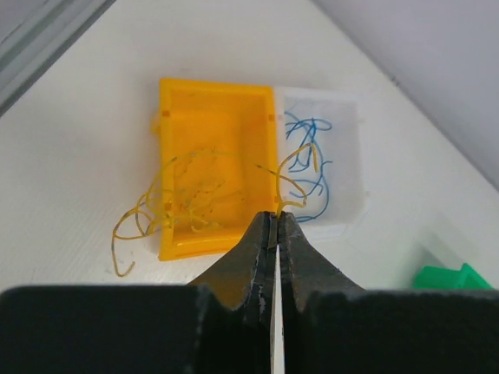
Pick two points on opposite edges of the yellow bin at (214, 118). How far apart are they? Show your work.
True size ≈ 11.6 cm
Edge pixels: (163, 169), (276, 163)
Size in the image = sqrt((276 - 163)^2 + (169 - 163)^2) = 113 px
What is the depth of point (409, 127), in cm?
60.0
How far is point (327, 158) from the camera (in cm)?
52.1
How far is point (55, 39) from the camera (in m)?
0.40
